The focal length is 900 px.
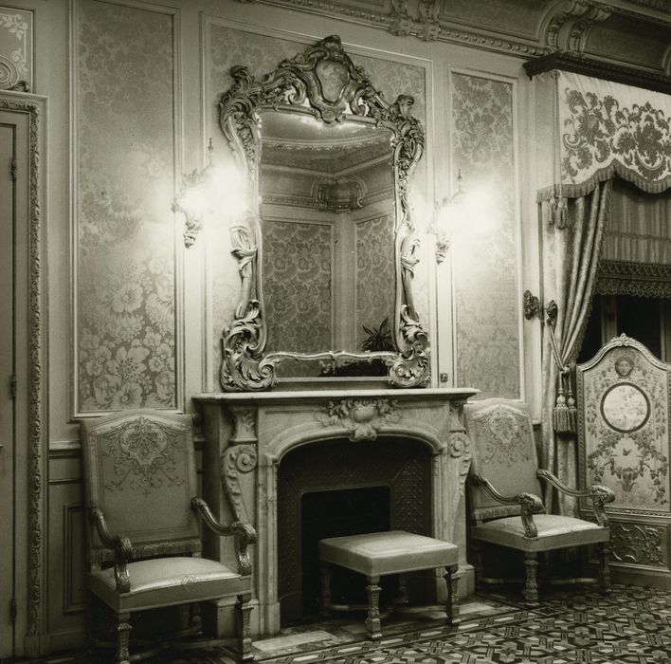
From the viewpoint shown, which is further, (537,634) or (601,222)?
(601,222)

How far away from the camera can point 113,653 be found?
13.4 feet

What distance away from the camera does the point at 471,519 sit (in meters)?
5.20

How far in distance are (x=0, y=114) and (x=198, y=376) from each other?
1.56m

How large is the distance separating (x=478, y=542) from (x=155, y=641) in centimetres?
198

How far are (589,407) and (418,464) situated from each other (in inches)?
46.4

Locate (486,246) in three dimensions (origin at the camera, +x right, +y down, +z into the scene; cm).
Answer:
(92, -52, 550)

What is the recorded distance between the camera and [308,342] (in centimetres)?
483

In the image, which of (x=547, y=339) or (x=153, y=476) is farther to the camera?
(x=547, y=339)

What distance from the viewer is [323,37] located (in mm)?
5039

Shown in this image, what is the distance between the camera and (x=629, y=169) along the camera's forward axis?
5.75 m

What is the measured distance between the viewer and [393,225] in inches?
203

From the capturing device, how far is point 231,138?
4703 mm

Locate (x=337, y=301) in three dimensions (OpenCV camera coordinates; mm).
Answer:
(13, -169, 4941)

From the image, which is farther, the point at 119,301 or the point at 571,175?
the point at 571,175

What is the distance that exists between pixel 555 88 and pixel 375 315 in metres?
1.87

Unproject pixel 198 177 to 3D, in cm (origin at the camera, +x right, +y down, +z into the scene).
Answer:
(-69, -78, 456)

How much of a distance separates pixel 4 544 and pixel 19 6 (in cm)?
250

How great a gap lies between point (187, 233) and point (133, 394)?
2.80ft

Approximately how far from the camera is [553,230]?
18.4ft

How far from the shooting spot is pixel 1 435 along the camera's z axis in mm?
4121
